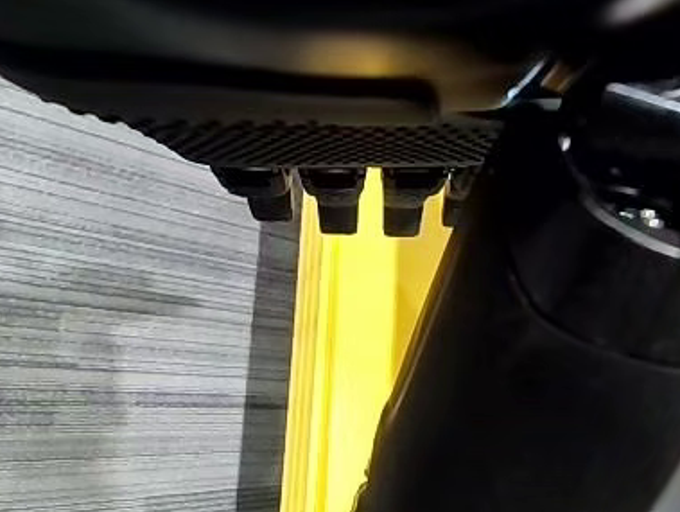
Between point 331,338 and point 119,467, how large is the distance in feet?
0.863

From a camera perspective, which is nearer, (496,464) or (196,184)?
(496,464)

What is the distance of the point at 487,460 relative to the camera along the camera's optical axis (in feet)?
0.221

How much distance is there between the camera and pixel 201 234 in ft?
2.118

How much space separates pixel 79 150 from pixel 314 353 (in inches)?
13.03

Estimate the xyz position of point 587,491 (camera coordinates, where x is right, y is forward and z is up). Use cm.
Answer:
(3.1, 6.6, -3.0)

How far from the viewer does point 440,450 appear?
0.226ft

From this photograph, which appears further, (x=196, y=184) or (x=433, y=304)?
(x=196, y=184)

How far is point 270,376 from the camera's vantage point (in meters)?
0.665

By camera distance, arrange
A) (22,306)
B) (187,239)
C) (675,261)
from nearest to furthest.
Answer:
(675,261)
(22,306)
(187,239)

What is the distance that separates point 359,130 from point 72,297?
570 mm

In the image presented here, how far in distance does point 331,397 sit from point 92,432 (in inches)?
9.89

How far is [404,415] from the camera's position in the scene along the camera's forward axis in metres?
0.072

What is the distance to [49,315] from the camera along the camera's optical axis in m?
0.556

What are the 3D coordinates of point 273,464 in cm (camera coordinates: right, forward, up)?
(-7.9, 65.3, -25.0)

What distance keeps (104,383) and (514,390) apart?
58.0 cm

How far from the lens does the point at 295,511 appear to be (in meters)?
0.488

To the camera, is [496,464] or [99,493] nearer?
[496,464]

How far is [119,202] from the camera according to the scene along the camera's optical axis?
0.606 m

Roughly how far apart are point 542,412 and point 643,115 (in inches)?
1.35

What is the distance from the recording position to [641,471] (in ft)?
0.207

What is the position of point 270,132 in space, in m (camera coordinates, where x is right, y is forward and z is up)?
(-0.009, 0.073, 0.016)

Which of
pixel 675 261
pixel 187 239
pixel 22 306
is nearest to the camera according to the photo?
pixel 675 261
